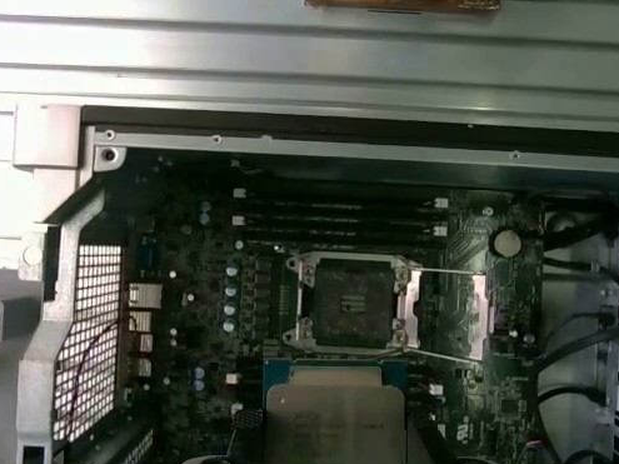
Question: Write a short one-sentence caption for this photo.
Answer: A processor is held above a motherboard with an open, empty socket inside a metal computer case.

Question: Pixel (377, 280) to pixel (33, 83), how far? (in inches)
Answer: ~12.6 inches

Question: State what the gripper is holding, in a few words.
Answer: A computer processor

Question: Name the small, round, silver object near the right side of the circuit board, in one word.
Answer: Battery

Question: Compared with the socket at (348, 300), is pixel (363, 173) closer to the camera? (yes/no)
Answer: Yes

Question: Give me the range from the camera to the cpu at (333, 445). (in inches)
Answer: ~5.9 inches

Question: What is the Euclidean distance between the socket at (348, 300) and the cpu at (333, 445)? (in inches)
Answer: ~8.8 inches

